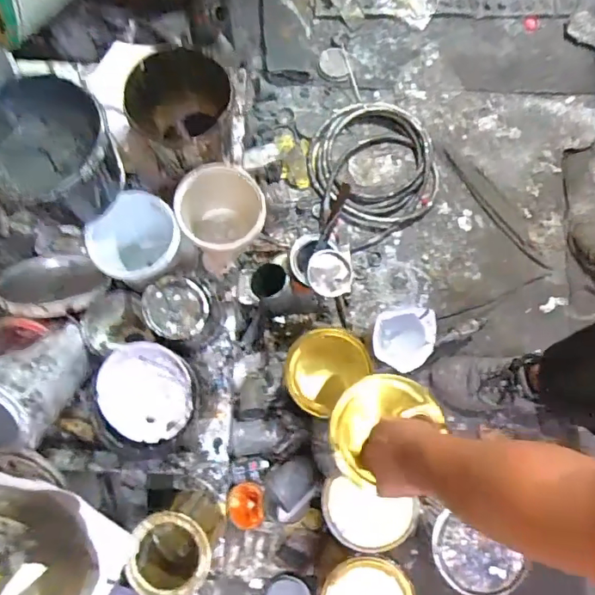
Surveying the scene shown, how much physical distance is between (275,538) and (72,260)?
79.6cm

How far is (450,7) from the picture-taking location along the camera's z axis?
1333mm

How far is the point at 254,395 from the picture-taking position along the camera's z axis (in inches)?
43.99

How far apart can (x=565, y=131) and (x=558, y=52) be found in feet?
0.78

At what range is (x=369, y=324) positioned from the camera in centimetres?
116.7

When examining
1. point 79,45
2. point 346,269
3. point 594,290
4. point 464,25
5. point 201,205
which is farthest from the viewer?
point 464,25

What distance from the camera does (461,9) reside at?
1335mm

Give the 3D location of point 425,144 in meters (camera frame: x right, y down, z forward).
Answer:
(0.325, -0.388, 1.265)

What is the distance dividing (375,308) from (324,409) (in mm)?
346

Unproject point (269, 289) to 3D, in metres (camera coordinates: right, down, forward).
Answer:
(-0.056, -0.016, 0.990)

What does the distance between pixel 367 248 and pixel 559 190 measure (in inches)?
19.93

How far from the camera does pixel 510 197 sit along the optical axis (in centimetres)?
123.4

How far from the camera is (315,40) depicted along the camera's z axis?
4.298 feet

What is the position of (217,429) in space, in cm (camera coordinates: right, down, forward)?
(-9.0, 14.9, 56.1)

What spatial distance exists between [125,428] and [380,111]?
1066mm

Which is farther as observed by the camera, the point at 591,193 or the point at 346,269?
the point at 591,193

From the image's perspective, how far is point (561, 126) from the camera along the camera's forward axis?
4.202 ft

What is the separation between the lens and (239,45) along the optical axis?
1.11 m

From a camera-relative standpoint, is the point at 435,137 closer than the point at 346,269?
No

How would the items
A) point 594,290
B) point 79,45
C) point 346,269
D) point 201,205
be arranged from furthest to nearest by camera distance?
point 594,290 → point 346,269 → point 79,45 → point 201,205

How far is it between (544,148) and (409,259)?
18.30 inches

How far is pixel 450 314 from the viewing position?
1175 millimetres
